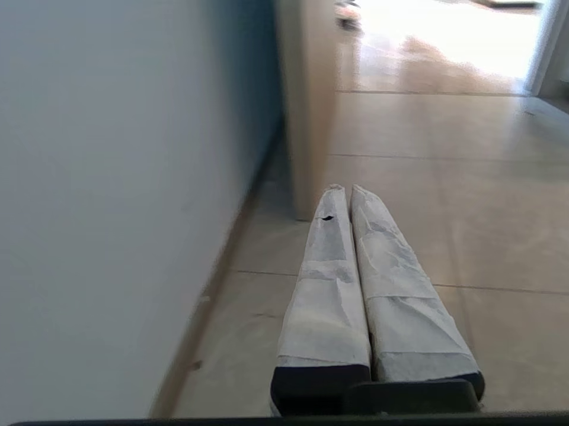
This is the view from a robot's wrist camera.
Input: the camera and the spot at (24, 99) more than 80 centimetres apart? Write 1 for yes and 0 for no.
Output: 0
Input: Report the depth value at the spot at (251, 177). (Unit: cm)
Output: 124.5 centimetres
Input: Kindly provide the distance between the spot at (44, 89) and the spot at (263, 287). (Unit: cm)
Output: 67.2 centimetres
Input: the depth at the spot at (44, 89) in cm?
Output: 43.3 centimetres
Input: What's the distance to the spot at (457, 53) from the camera position in cm?
Output: 227.3 centimetres
Input: Say how far the spot at (201, 342) is from the spot at (457, 53). (Unit: cm)
Output: 224.6 centimetres
Input: Please tell me the depth of the spot at (201, 342) as seen from the camera. (Unit: cm)
Output: 87.4 centimetres
Input: Identify the one closer to the camera: the spot at (263, 287) or the spot at (258, 208).
Output: the spot at (263, 287)
